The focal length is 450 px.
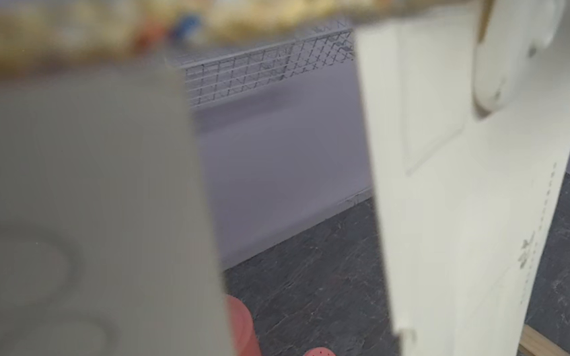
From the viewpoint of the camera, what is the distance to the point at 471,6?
0.058 m

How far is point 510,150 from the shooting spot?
89mm

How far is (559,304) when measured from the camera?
50.3 cm

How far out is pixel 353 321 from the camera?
54.3 centimetres

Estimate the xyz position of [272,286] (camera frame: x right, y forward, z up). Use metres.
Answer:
(-0.014, 0.611, -0.134)

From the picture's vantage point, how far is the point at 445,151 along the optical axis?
0.064 meters

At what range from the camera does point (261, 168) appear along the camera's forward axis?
2.219ft

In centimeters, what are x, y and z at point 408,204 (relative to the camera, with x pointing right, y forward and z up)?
(1.6, 5.7, -0.3)

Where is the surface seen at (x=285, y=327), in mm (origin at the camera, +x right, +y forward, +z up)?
(2, 554, -168)

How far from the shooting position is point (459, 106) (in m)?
0.065

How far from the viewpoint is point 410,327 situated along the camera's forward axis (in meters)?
0.062

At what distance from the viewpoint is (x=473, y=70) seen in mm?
65
